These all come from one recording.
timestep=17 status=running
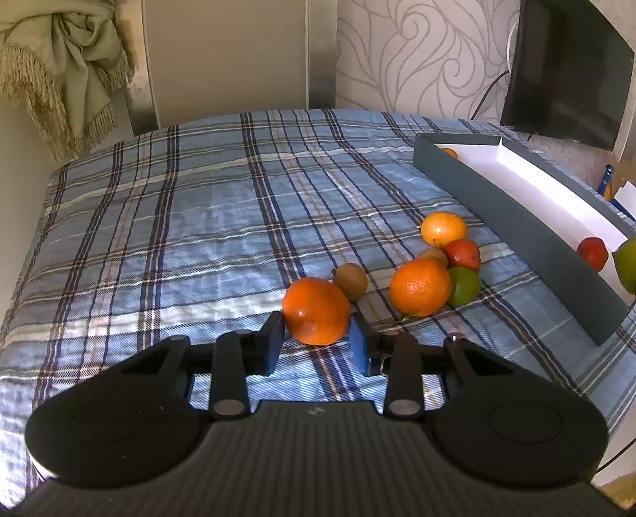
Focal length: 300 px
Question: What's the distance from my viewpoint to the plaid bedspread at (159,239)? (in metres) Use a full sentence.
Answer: In this image, the depth of the plaid bedspread at (159,239) is roughly 0.240 m.

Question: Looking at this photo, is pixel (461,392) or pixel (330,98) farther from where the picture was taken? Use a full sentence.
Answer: Between pixel (461,392) and pixel (330,98), the one lying at greater depth is pixel (330,98).

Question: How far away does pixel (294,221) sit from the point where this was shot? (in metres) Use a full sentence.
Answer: The range from the camera to pixel (294,221) is 0.259 m.

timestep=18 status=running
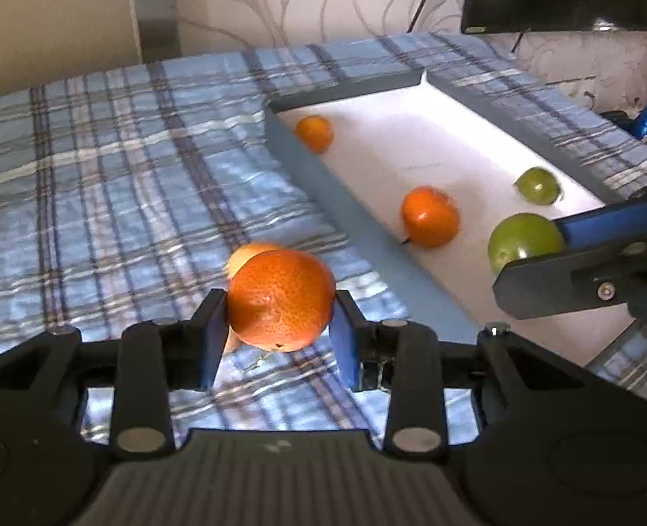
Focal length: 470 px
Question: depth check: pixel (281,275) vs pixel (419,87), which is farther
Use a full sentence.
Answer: Of pixel (281,275) and pixel (419,87), the camera is farther from pixel (419,87).

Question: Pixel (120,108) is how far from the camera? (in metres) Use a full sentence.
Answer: Pixel (120,108) sits 0.409 m from the camera.

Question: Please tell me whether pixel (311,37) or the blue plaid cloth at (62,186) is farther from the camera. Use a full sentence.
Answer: Between pixel (311,37) and the blue plaid cloth at (62,186), the more distant from the lens is pixel (311,37).

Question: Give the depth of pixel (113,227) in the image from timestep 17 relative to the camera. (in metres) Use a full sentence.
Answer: From the lens, pixel (113,227) in the image from timestep 17 is about 0.254 m away.

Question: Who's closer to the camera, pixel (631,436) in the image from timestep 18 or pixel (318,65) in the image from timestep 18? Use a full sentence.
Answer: Of pixel (631,436) in the image from timestep 18 and pixel (318,65) in the image from timestep 18, the lower depth value goes to pixel (631,436) in the image from timestep 18.

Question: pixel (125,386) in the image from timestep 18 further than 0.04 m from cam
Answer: yes

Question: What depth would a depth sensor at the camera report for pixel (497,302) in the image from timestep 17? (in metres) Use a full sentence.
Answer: Pixel (497,302) in the image from timestep 17 appears at a camera distance of 0.184 m.

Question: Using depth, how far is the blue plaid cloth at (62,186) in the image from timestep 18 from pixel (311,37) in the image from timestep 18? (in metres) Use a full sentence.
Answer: Taking depth into account, the blue plaid cloth at (62,186) in the image from timestep 18 and pixel (311,37) in the image from timestep 18 are 0.484 m apart.

